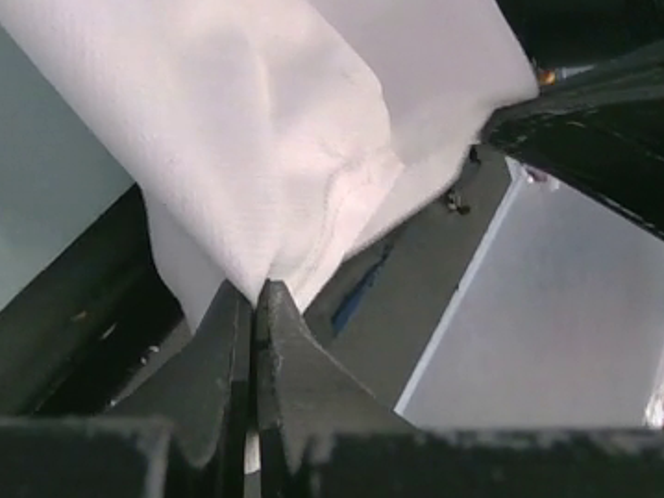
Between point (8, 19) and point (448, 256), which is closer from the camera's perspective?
point (8, 19)

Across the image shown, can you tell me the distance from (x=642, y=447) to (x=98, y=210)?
0.575 ft

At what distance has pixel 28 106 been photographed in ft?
0.561

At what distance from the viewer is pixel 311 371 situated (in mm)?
97

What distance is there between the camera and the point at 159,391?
0.088 m

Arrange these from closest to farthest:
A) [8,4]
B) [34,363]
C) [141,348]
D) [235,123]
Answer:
[8,4], [235,123], [34,363], [141,348]

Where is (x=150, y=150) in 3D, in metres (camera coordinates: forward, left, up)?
(0.140, 0.036, 0.019)

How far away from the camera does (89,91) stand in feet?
0.451

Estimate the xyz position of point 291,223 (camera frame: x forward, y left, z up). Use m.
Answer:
(0.162, 0.009, 0.006)

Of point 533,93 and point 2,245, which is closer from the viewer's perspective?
point 2,245

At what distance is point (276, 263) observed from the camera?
15.3 cm

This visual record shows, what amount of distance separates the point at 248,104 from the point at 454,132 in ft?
0.347

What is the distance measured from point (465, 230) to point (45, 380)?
0.776 feet

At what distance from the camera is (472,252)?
37.6cm

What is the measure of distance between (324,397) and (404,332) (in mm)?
240

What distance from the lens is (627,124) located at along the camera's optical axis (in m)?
0.246

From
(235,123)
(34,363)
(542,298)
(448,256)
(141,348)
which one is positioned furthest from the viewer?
(542,298)

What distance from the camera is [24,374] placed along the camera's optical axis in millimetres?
177

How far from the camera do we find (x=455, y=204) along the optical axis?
35.6 cm

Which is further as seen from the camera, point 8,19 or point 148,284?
point 148,284

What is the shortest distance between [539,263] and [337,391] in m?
0.396

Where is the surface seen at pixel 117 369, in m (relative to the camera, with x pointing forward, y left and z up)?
(0.201, 0.061, -0.034)

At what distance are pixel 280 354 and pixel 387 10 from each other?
172 millimetres
